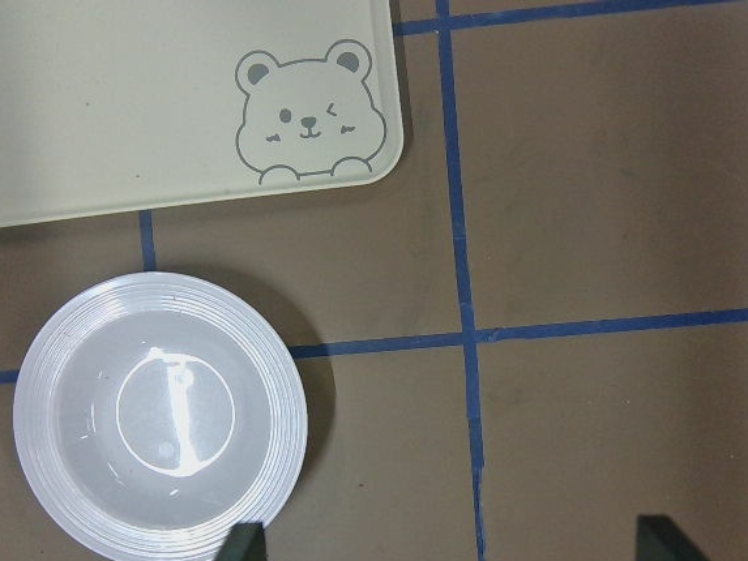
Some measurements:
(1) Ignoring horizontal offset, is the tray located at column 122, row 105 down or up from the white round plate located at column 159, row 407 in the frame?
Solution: up
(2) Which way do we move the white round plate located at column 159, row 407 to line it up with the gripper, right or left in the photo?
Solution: right
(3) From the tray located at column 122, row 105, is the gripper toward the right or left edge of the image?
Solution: right
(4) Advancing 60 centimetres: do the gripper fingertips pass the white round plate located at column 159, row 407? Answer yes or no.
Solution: yes
